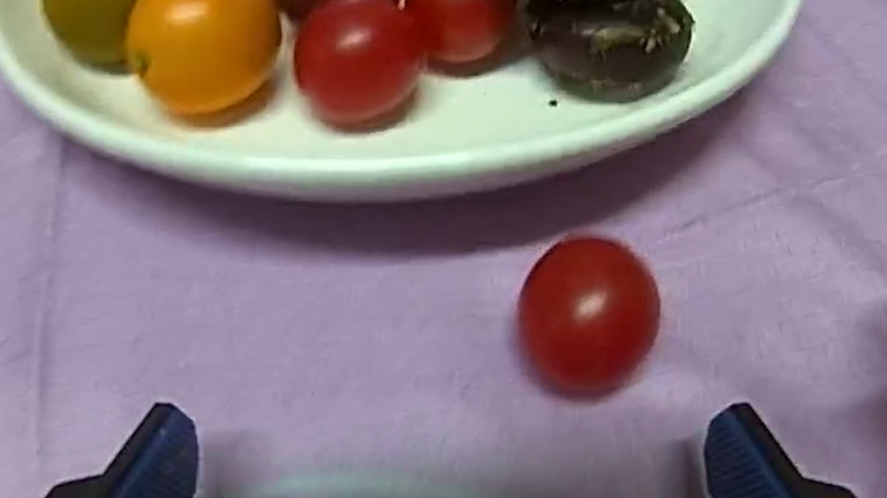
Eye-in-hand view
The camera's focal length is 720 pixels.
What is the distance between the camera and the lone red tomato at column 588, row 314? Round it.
13 centimetres

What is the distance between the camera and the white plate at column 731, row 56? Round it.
16 centimetres

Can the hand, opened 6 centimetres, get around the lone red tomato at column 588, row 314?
yes

